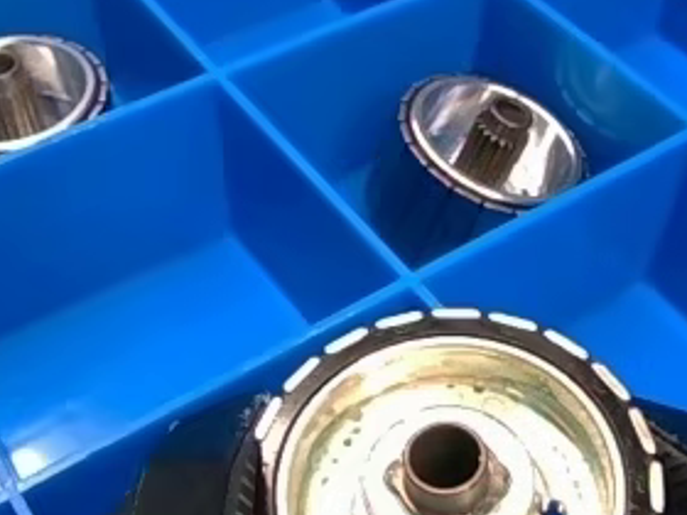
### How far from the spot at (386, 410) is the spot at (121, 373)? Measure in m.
0.081 meters

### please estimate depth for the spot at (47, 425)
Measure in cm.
15.4 centimeters

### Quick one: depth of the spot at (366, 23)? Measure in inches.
6.6 inches

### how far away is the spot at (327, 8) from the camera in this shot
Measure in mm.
219 millimeters

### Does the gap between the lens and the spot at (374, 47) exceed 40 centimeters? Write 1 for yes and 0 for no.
0

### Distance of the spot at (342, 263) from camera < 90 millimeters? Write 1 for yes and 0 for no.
0

